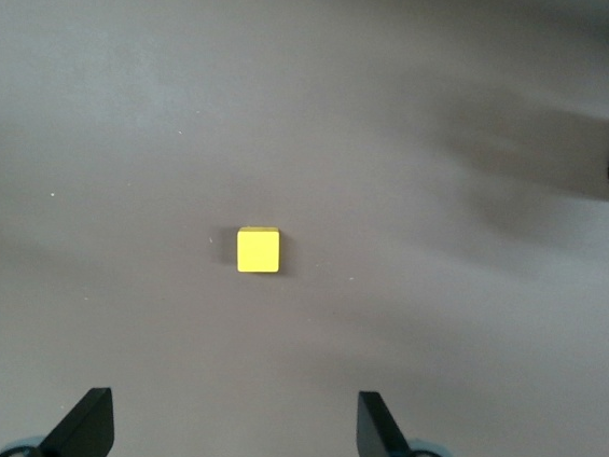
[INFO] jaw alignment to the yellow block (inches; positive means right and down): 0.1, -1.1
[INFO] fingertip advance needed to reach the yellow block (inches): 13.7
